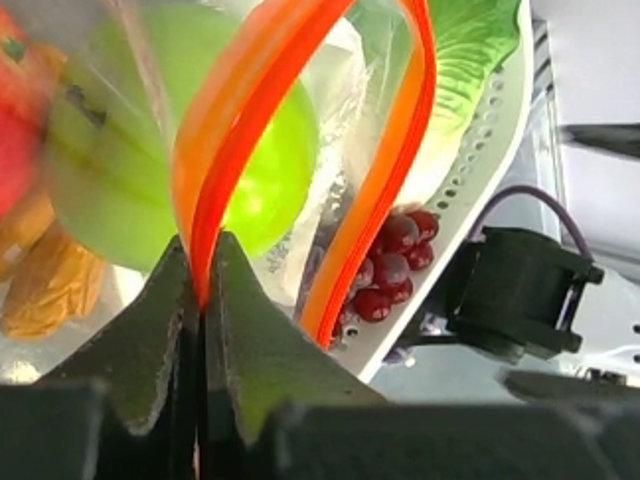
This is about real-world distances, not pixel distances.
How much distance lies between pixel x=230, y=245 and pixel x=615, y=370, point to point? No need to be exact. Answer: They're about 44cm apart.
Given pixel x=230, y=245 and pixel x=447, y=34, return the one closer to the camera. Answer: Pixel x=230, y=245 is closer.
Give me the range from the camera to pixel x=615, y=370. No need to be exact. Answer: Roughly 52cm from the viewpoint.
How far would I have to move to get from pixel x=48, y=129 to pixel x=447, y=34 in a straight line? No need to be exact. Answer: About 29cm, straight-line.
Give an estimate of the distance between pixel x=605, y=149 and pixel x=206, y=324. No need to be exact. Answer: Approximately 18cm.
